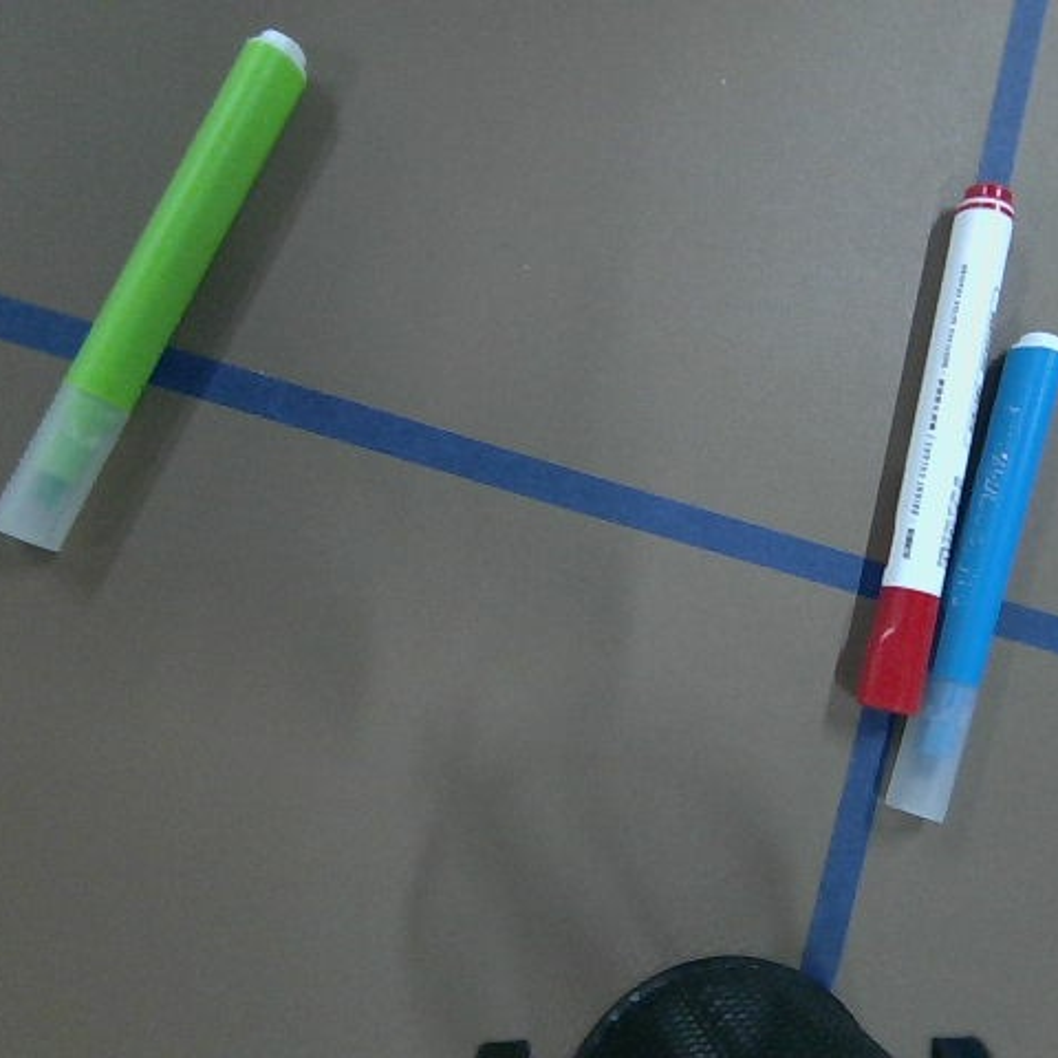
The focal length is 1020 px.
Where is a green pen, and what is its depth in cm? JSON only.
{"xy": [162, 274], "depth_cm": 23.4}
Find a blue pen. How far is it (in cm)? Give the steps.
Location: (931, 748)
Edge pixels: (913, 815), (1044, 334)
Apparent size = √((1044 - 913)² + (815 - 334)²) = 499 px
Real size ≈ 13.2 cm
Distance from the camera = focal length · real size / apparent size = 1020 · 13.2 / 499 = 27.0 cm
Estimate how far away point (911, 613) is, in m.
0.258
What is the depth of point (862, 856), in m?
0.262
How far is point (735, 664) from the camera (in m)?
0.261
